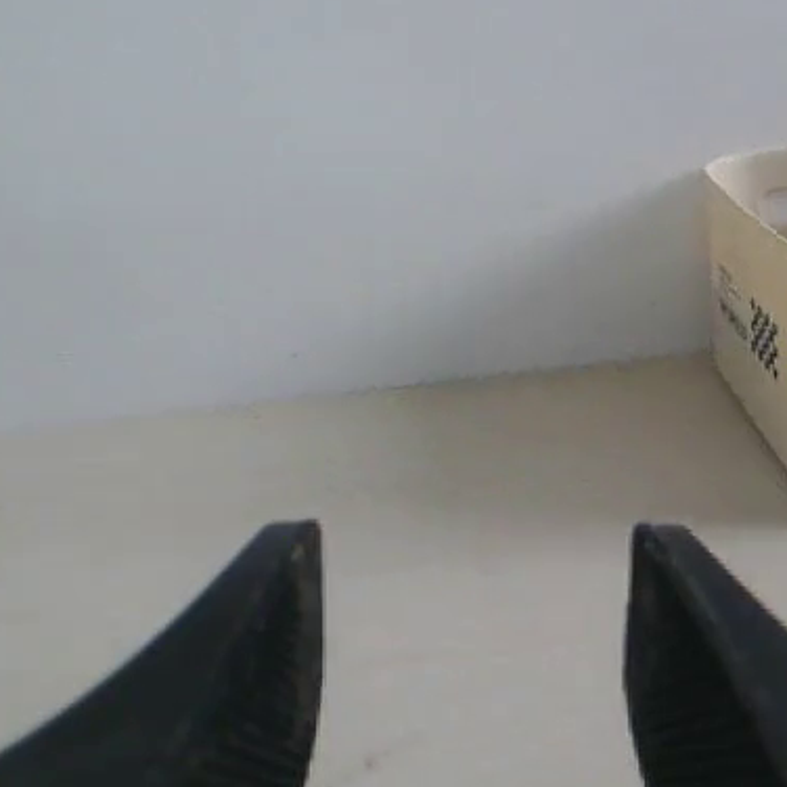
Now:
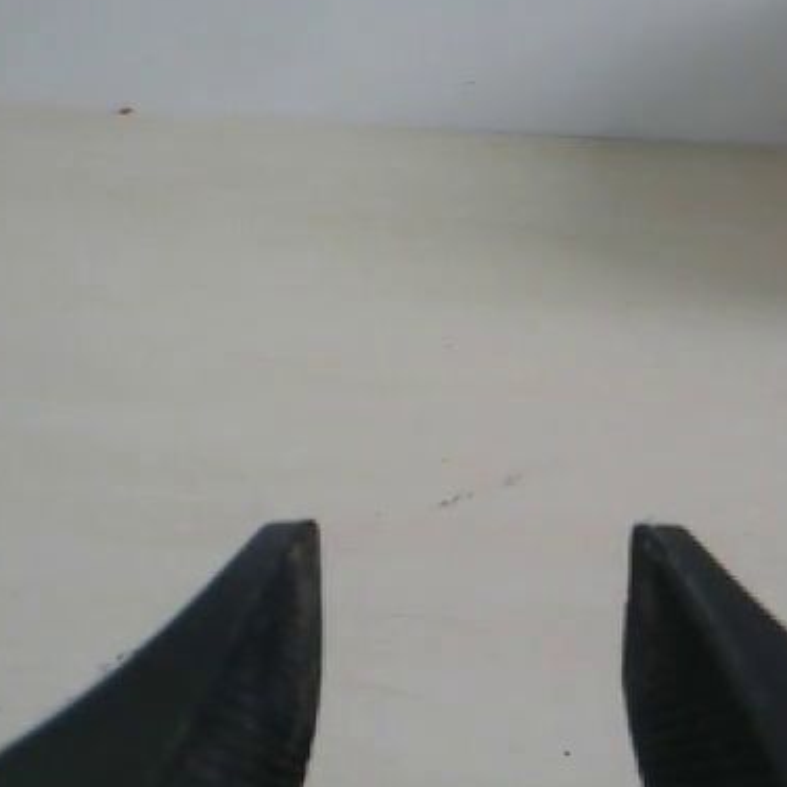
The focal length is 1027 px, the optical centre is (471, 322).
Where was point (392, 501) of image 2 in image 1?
out of view
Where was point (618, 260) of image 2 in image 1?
[454, 506]
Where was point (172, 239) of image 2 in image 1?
[3, 570]
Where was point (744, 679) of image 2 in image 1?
on the gripper
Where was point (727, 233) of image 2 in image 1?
[551, 460]
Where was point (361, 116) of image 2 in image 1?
[190, 402]
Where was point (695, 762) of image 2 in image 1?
on the gripper
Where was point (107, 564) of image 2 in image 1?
out of view
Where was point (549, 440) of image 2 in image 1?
[407, 714]
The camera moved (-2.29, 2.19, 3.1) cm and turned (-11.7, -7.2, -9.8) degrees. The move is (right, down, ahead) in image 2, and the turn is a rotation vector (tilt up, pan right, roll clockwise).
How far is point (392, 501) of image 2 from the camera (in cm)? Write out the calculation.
Same point in image 1: out of view, so can't triangulate
Depth ≈ 39.4 cm
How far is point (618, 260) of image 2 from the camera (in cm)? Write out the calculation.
Same point in image 1: (454, 506)
Lens distortion: small
Without the rotation = (454, 506) rotated by (11.7, 7.2, 9.8) degrees = (570, 301)
Disparity in x = 570 − 618 = -48 px
Pixels from centre = 570 − 471 = 99 px
Depth = (focal length × move right − pixels from centre × move ahead) ÷ disparity = (1027 × (-2.29) − 99 × 3.1) ÷ (-48) = (-2351.83 − 306.9) ÷ (-48) = -2658.73 ÷ (-48) = 55.4 cm
